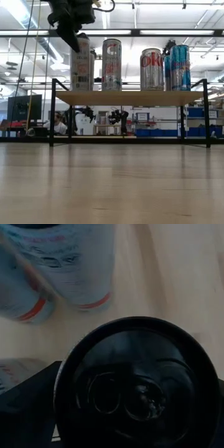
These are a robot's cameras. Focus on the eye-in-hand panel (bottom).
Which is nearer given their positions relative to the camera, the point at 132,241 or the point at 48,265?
the point at 48,265

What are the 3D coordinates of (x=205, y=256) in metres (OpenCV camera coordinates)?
(0.175, -0.149, 0.382)

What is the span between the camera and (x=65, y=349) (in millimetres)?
222

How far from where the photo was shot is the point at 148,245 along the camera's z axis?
38.7 centimetres

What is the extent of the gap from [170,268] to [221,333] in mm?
152

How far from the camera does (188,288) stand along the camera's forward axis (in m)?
0.38

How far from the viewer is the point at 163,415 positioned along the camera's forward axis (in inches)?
2.74

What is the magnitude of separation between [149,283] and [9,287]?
0.29 meters

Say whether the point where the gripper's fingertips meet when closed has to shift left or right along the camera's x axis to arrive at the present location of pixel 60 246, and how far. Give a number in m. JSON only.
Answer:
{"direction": "left", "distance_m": 0.029}

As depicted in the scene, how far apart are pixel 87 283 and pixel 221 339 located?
318mm

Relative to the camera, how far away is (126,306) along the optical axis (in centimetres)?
22.6

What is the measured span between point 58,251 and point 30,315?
0.12 meters

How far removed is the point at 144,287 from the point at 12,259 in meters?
0.28

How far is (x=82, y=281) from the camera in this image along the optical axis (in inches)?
5.06

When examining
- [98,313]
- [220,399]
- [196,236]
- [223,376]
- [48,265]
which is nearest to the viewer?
[220,399]

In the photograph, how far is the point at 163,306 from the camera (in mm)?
375

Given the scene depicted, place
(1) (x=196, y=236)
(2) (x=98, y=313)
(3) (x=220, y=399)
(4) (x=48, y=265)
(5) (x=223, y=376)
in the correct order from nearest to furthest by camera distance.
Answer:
(3) (x=220, y=399) < (4) (x=48, y=265) < (2) (x=98, y=313) < (5) (x=223, y=376) < (1) (x=196, y=236)

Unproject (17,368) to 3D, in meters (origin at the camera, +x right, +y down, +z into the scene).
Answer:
(-0.075, 0.026, 0.155)

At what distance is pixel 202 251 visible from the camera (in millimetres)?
383

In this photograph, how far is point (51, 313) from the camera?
0.22 meters

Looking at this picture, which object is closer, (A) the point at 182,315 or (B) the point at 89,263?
(B) the point at 89,263

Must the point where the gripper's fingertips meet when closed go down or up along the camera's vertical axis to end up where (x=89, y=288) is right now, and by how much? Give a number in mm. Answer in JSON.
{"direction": "up", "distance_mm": 54}

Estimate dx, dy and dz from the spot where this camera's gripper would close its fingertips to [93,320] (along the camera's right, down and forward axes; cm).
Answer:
(-2.7, -3.7, 11.5)

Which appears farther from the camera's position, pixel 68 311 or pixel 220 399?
pixel 68 311

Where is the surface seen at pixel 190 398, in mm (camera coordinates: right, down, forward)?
(28, 23, 74)

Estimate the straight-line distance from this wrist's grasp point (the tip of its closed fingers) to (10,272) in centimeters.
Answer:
9.8

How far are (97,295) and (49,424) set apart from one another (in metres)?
0.12
